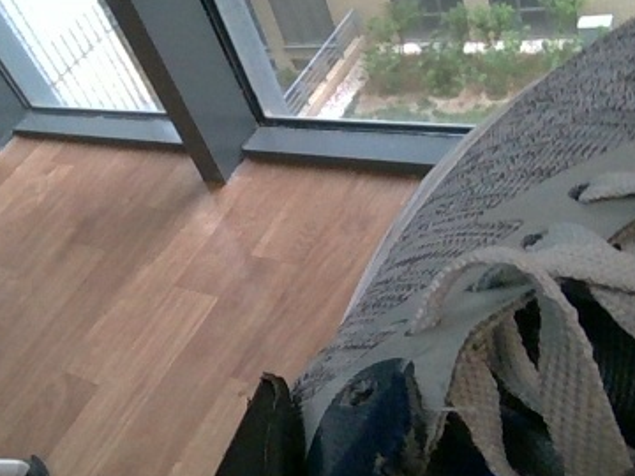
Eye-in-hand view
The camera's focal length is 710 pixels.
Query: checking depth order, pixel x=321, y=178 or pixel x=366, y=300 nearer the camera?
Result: Pixel x=366, y=300 is in front.
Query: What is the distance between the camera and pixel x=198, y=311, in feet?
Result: It's roughly 3.9 feet from the lens.
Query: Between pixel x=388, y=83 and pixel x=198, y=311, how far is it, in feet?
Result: About 1.8 feet, straight-line.
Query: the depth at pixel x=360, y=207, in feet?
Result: Somewhere near 4.1 feet.
